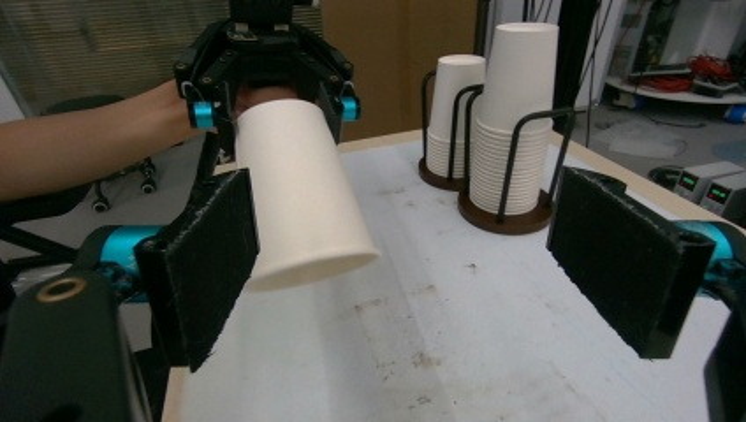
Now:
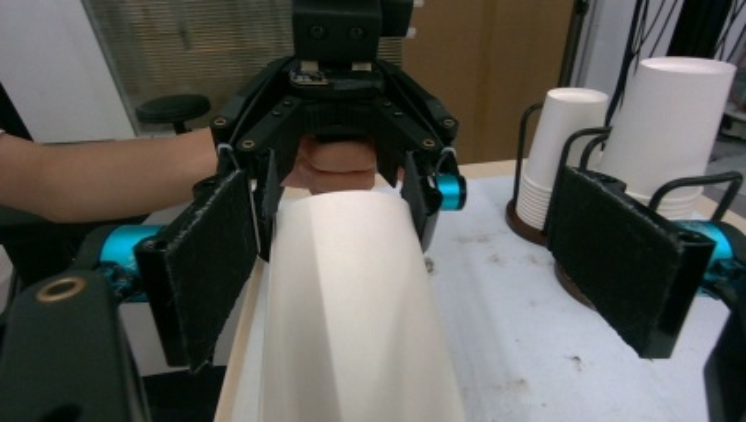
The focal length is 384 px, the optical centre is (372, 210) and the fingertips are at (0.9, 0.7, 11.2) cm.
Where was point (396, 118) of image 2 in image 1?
[310, 63]
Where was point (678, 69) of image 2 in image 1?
[521, 30]
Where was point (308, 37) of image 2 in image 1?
[241, 3]
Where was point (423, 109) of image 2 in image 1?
[328, 57]
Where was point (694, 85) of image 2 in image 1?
[533, 41]
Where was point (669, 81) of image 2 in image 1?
[516, 40]
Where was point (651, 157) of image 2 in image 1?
[510, 100]
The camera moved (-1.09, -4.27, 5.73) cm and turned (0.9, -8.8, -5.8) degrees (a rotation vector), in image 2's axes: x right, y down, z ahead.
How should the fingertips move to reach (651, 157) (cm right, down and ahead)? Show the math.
Match in image 1: (510, 100)
Lens distortion: small
Corrected for the turn = (510, 100) rotated by (-0.9, 8.8, 5.8) degrees = (591, 117)
Parallax in x = 591 - 651 = -60 px
Pixels from centre = 591 - 372 = 219 px
Depth = (focal length * move right - pixels from centre * move ahead) / parallax = (384 * (-1.09) - 219 * 5.73) / (-60) = (-418.56 - 1254.87) / (-60) = -1673.43 / (-60) = 27.9 cm
Right of the camera: about 20.5 cm
Down from the camera: about -3.9 cm
From the fingertips = (right, down, depth) - fingertips = (20.5, -3.9, 27.9) - (0.9, 0.7, 11.2) = (19.6, -4.6, 16.7) cm
Between the fingers? no
